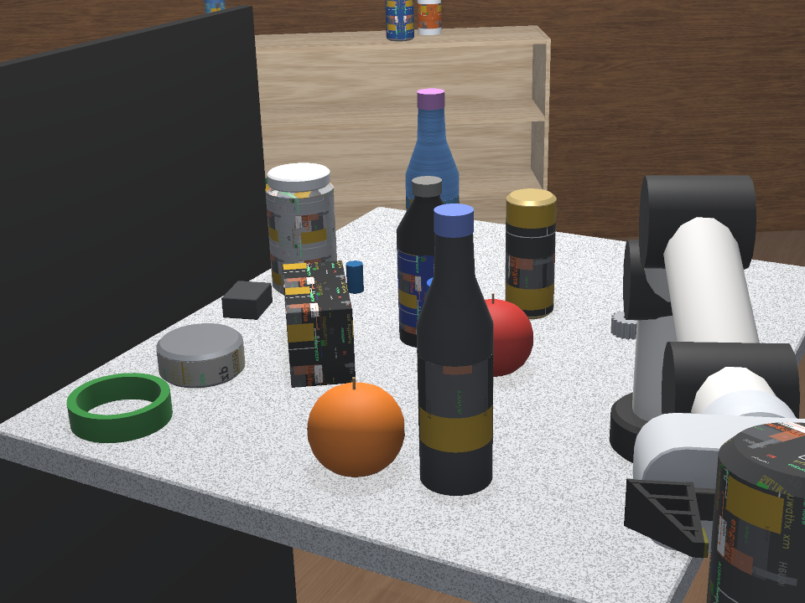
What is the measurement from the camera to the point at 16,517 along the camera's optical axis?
1.37m

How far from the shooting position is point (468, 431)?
0.90 meters

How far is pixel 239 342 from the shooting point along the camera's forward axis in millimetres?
1124

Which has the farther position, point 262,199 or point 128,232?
point 262,199

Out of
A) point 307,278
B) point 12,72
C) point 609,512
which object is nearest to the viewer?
point 609,512

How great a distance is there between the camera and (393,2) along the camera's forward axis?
8.709ft

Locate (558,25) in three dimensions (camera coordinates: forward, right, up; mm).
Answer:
(3831, 520, 924)

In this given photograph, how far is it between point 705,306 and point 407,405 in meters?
0.40

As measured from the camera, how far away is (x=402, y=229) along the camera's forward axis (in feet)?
3.76

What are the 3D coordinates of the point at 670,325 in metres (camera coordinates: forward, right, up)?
(0.912, 0.213, -0.019)

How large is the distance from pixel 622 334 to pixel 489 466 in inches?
12.59

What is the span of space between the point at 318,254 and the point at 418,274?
0.18 meters

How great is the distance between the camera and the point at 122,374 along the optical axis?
1084 mm

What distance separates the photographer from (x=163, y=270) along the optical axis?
154.1cm

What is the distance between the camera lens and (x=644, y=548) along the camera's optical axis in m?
0.84

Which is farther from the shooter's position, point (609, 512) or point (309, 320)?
point (309, 320)

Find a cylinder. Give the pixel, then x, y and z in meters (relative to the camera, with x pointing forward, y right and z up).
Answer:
(355, 276), at (1.314, -0.054, 0.028)

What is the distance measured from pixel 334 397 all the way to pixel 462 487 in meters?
0.13
